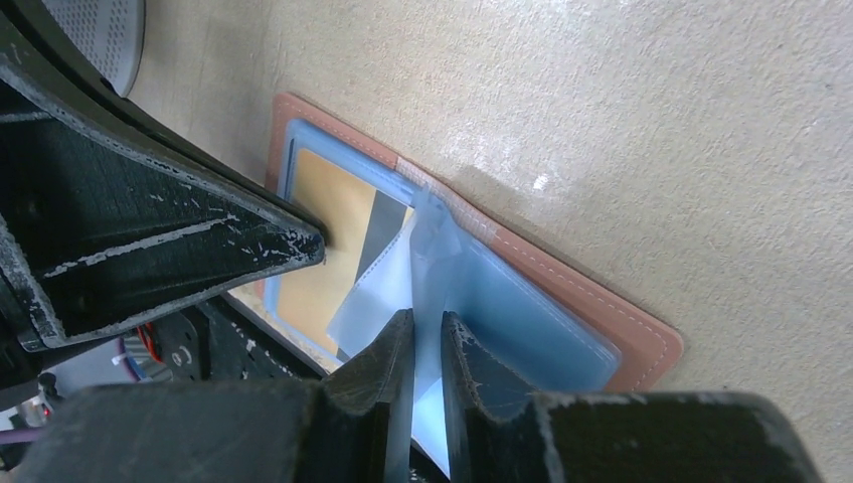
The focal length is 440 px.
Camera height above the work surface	4.6 inches
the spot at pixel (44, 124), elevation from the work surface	3.0 inches
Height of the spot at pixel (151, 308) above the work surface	2.7 inches
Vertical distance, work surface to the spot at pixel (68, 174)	3.0 inches
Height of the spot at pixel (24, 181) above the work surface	3.3 inches
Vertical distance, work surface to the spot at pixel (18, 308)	3.8 inches
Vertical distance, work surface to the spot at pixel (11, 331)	3.9 inches
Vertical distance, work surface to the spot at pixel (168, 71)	0.0 inches
